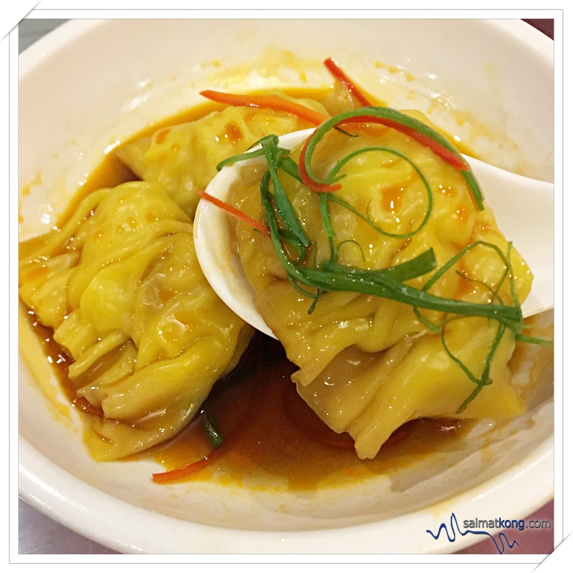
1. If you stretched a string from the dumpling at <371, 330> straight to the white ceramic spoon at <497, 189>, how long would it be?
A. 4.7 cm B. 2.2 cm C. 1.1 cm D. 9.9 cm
A
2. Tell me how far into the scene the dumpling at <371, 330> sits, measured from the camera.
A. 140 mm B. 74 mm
A
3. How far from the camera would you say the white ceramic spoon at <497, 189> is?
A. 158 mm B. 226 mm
A
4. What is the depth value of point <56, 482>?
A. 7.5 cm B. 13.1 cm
B
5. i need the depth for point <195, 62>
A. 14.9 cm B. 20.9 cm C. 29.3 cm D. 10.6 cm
B
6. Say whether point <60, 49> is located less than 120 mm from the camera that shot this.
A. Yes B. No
B
